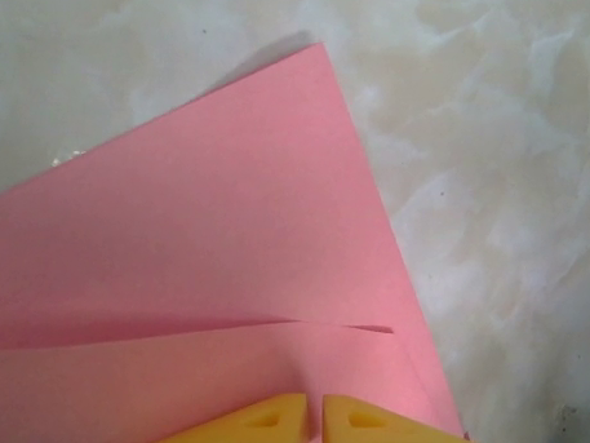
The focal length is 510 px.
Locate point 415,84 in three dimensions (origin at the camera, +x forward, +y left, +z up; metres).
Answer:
(0.102, -0.024, 0.027)

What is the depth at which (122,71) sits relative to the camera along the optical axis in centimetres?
7.0

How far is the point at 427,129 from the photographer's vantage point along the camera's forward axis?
0.10 meters

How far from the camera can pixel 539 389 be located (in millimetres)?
144

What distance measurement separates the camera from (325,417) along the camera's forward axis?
0.263 feet

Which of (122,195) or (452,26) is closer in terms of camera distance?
(122,195)

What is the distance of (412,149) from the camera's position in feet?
0.34

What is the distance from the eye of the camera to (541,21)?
0.12 meters

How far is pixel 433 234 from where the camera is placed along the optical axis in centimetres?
11.0

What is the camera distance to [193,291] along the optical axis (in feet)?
0.25

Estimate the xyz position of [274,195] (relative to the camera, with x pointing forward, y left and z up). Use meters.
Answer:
(0.083, 0.003, 0.004)

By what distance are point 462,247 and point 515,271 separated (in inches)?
0.95

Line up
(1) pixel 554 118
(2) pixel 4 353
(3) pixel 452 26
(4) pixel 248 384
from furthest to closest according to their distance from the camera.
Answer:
(1) pixel 554 118 > (3) pixel 452 26 > (4) pixel 248 384 > (2) pixel 4 353

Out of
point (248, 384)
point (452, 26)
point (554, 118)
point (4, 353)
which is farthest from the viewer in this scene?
point (554, 118)

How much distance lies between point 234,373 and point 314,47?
5.6 cm

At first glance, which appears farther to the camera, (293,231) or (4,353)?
(293,231)

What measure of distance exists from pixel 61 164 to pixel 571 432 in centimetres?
16.8

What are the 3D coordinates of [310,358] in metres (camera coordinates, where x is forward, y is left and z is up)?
(0.092, -0.003, -0.025)

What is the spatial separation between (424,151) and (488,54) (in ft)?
0.10

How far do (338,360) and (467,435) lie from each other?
0.06 m

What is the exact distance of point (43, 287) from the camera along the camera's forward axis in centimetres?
6.5

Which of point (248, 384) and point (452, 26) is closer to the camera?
point (248, 384)

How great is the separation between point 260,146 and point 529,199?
0.08 metres
